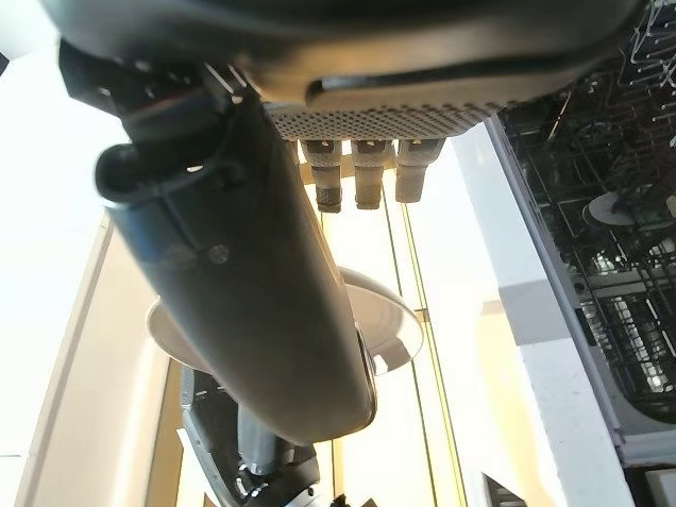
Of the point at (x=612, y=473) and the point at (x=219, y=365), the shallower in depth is the point at (x=219, y=365).
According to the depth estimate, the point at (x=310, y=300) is 2.9 inches from the camera.
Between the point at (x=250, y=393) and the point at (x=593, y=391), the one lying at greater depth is the point at (x=593, y=391).
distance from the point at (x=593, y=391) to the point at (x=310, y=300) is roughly 10.6 inches
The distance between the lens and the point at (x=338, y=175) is 6.0 inches.
